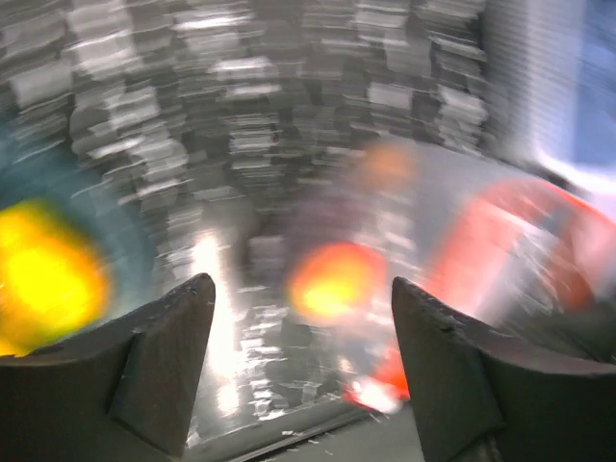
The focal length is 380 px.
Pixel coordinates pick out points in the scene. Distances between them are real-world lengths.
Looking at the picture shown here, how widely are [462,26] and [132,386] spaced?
0.600 meters

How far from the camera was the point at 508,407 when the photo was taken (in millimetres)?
68

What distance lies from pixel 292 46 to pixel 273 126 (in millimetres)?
94

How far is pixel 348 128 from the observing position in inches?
17.59

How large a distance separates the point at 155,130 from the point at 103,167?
0.059m

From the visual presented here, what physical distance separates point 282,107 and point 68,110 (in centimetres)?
20.4

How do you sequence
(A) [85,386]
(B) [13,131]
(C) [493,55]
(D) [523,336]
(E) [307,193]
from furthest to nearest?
(C) [493,55]
(E) [307,193]
(B) [13,131]
(D) [523,336]
(A) [85,386]

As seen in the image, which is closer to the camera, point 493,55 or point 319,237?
point 319,237

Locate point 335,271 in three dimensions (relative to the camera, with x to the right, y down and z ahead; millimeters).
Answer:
(23, 34, 338)

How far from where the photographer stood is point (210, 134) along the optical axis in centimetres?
38.1

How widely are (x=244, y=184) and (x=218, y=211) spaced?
40 millimetres

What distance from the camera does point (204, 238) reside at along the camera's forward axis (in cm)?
38.1

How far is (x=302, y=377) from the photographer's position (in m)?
0.430

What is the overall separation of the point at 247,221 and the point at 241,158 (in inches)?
2.64

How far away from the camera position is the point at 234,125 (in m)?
0.391

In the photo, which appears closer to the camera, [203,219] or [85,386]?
[85,386]

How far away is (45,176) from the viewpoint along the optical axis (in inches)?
12.75

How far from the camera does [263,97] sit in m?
0.403

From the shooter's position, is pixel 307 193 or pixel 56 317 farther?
pixel 307 193

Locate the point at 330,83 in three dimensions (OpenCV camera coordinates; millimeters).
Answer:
(25, -176, 436)

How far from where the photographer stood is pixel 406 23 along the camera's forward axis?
47.9cm

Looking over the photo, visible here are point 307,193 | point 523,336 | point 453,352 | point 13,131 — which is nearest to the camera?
point 453,352

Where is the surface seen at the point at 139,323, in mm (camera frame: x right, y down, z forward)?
(-42, 22, 92)
